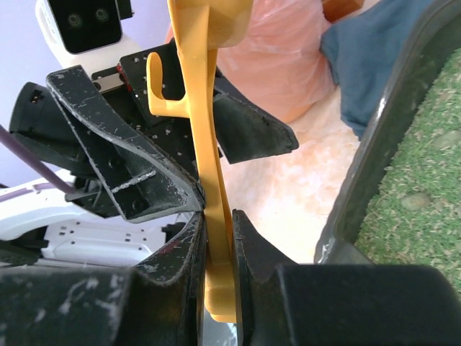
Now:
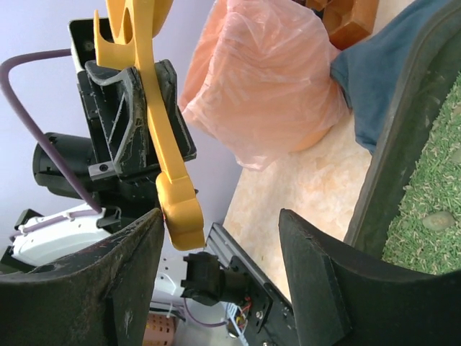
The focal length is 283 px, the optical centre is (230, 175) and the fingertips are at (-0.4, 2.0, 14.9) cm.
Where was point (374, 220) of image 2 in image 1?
[357, 198]
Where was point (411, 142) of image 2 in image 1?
[396, 125]
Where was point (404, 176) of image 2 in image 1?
[387, 158]
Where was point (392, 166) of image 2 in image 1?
[377, 148]
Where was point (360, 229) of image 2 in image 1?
[345, 207]
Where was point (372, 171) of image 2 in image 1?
[360, 152]
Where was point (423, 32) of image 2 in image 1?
[425, 16]
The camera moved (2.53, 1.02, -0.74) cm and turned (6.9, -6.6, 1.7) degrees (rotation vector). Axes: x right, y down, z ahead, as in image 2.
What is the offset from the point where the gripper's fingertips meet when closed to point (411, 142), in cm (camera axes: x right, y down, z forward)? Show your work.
Same point in image 1: (396, 125)
Lens distortion: small
With the camera's turn undone = (396, 125) rotated by (-6.9, 6.6, -1.7) degrees = (439, 151)
Shift in x = 439 - 411 = 28 px
Pixels from centre = 439 - 230 = 209 px
Depth = (focal length · move right - pixels from centre · move ahead) / shift = (283 · 2.53 - 209 · (-0.74)) / 28 = (715.99 - (-154.66)) / 28 = 870.65 / 28 = 31.1 cm
Right of the camera ≈ 20.2 cm
Down from the camera ≈ -3.7 cm
From the fingertips = (right, down, depth) - fingertips = (20.2, -3.7, 31.1) - (-0.4, 2.0, 14.9) = (20.6, -5.7, 16.2) cm
Between the fingers? no
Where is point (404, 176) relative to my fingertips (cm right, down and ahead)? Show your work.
Same point in image 1: (387, 158)
Lens distortion: small
With the camera's turn undone = (387, 158) rotated by (-6.9, 6.6, -1.7) degrees = (432, 187)
Shift in x = 432 - 404 = 28 px
Pixels from centre = 432 - 230 = 202 px
Depth = (focal length · move right - pixels from centre · move ahead) / shift = (283 · 2.53 - 202 · (-0.74)) / 28 = (715.99 - (-149.48)) / 28 = 865.47 / 28 = 30.9 cm
Right of the camera ≈ 19.2 cm
Down from the camera ≈ 0.2 cm
From the fingertips = (right, down, depth) - fingertips = (19.2, 0.2, 30.9) - (-0.4, 2.0, 14.9) = (19.6, -1.8, 16.0) cm
Between the fingers? no
